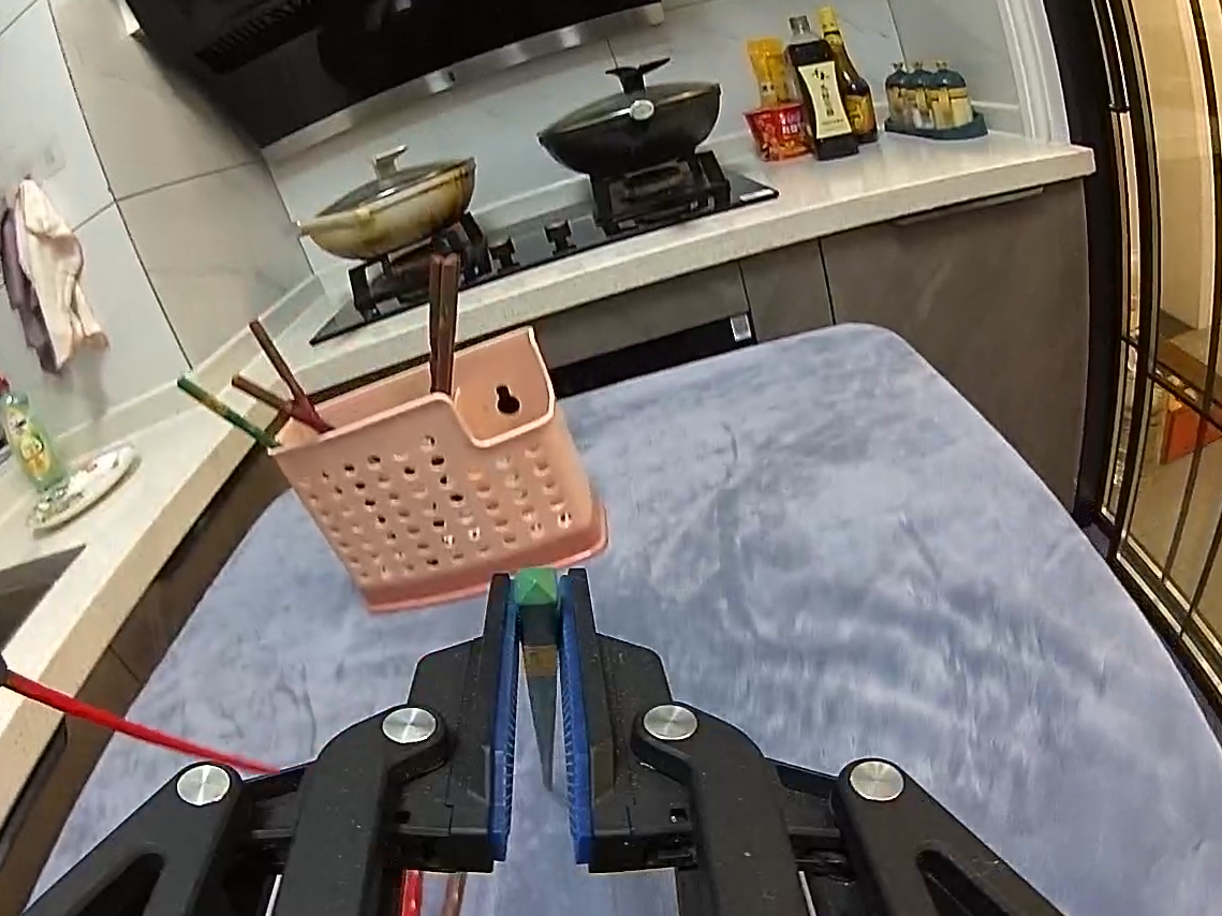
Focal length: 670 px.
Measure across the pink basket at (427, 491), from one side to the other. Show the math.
Physical span ≈ 15.6 cm
Edges: (396, 375), (479, 591)
Span in pixels = √((479 - 396)² + (591 - 375)²) = 231 px
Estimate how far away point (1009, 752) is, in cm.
20.1
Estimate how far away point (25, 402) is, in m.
0.865
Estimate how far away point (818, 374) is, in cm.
52.7
